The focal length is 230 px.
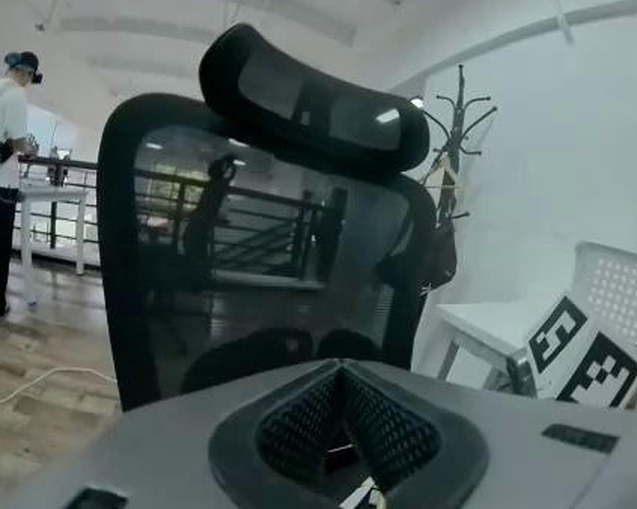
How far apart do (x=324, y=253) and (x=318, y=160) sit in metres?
0.135

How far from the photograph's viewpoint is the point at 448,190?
84.9 cm

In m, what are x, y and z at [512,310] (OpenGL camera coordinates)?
(0.619, -0.190, -0.578)

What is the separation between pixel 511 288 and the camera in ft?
2.505

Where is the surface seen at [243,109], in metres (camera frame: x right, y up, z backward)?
(-0.095, 0.176, -0.244)

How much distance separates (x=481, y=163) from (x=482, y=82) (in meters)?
0.527

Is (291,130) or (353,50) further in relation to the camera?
(353,50)

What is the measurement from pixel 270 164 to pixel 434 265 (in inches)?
29.49

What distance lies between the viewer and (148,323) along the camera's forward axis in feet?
0.701

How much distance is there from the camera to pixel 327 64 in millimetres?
3094

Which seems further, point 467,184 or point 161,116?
point 467,184

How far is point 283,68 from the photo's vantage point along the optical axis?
0.252 metres

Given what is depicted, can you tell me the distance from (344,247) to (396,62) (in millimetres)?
2224

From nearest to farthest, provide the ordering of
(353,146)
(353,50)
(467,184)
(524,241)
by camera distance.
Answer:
(353,146)
(524,241)
(467,184)
(353,50)

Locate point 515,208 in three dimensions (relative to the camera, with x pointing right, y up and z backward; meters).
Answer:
(0.848, 0.194, -0.770)

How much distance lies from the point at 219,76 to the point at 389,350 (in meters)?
0.465

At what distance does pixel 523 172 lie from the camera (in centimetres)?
73.6

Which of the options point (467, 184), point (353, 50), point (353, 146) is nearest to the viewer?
point (353, 146)

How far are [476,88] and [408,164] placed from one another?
1.230m

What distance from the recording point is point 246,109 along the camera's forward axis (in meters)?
0.246

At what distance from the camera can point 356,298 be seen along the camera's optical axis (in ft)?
1.111

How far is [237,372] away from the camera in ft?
0.849

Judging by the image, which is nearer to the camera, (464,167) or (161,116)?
(161,116)
